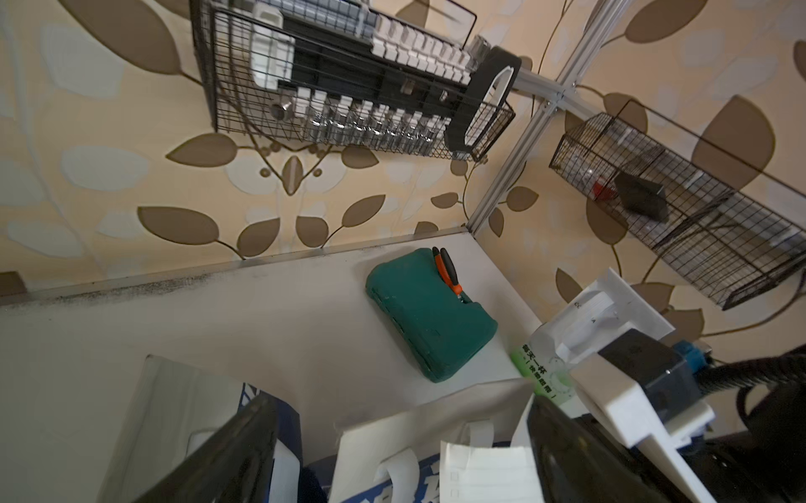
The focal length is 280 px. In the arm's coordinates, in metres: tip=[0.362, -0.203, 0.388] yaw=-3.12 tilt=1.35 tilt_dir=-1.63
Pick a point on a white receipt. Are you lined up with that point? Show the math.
White receipt: pixel (466, 480)
Spot straight below the gripper: below the picture
Gap right in the picture ≈ 0.073 m
Gap up in the picture ≈ 0.004 m
Picture right, in the arm's axes = (cos(yaw), sin(yaw)) = (cos(-3.12), sin(-3.12)) = (-1.000, -0.022)
Picture up, in the arm's axes = (-sin(yaw), cos(yaw)) = (0.022, -1.000)
Move = gap right × picture right + gap up × picture up = 0.073 × (-1.000, -0.022) + 0.004 × (0.022, -1.000) = (-0.073, -0.006) m
Target = tip + move = (0.362, -0.203) + (-0.073, -0.006) = (0.289, -0.209) m
Length of the move = √((-0.073)² + (-0.006)²) = 0.073 m
Lined up (within 0.02 m)? 0.073 ≥ 0.02, so no
